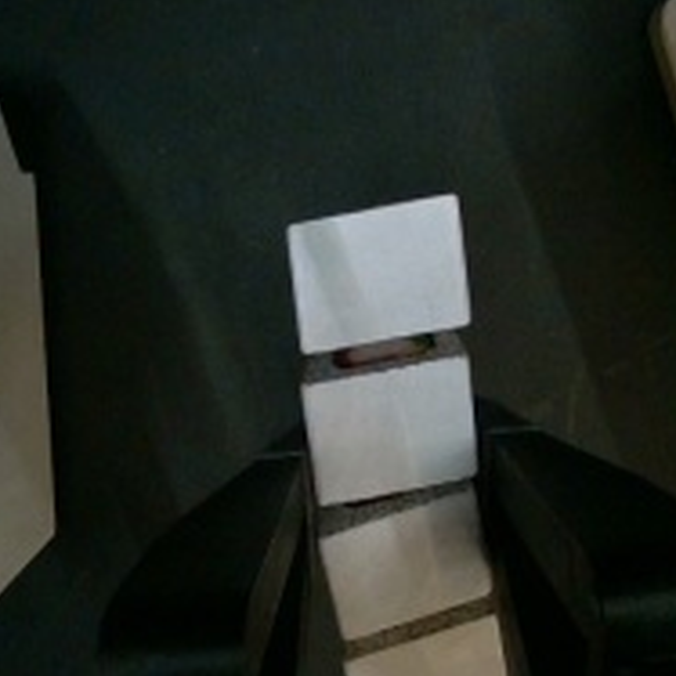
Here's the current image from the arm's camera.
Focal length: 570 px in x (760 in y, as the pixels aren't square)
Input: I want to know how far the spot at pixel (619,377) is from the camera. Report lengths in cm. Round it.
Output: 19 cm
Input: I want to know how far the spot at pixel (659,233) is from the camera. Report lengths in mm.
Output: 183 mm
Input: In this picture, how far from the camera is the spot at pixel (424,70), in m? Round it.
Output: 0.18 m
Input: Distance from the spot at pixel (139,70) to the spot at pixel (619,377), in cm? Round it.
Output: 18 cm
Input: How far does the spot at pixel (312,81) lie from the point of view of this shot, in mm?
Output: 186 mm
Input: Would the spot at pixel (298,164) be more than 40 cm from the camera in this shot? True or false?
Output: False
